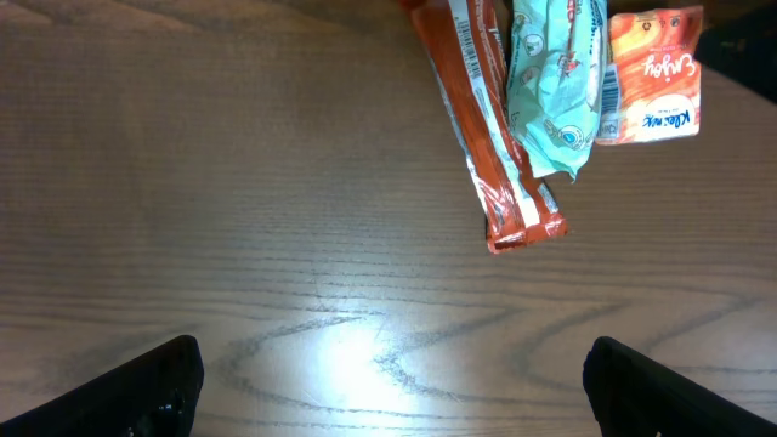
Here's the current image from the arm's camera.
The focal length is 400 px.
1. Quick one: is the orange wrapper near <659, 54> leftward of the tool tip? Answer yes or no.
no
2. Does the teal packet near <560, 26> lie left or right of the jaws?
right
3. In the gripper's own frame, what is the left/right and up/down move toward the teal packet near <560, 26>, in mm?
89 millimeters to the right and 73 millimeters up
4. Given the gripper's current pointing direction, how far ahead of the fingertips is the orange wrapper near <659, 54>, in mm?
169 millimeters
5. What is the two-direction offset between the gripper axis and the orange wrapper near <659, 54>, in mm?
152 millimeters to the right and 59 millimeters up
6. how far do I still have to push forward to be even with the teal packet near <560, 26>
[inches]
6.2 inches
